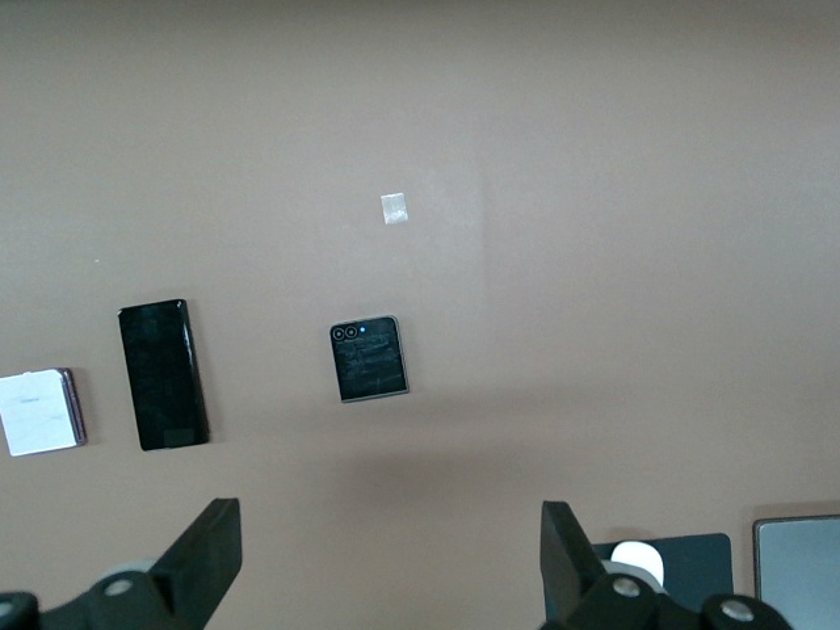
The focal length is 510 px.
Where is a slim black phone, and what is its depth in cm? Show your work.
Position in the image: (155, 331)
Edge pixels: (151, 304), (176, 446)
Span in the image = √((176 - 151)² + (446 - 304)²) = 144 px
True span ≈ 15.7 cm
Distance = focal length · true span / span in the image = 510 · 15.7 / 144 = 55.6 cm
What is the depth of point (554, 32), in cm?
51.7
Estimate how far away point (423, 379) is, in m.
0.55
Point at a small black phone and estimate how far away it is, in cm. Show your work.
Position in the image: (365, 344)
Edge pixels: (362, 321), (375, 397)
Span in the image = √((375 - 362)² + (397 - 321)²) = 77 px
True span ≈ 8.3 cm
Distance = focal length · true span / span in the image = 510 · 8.3 / 77 = 55.0 cm
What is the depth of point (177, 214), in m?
0.54
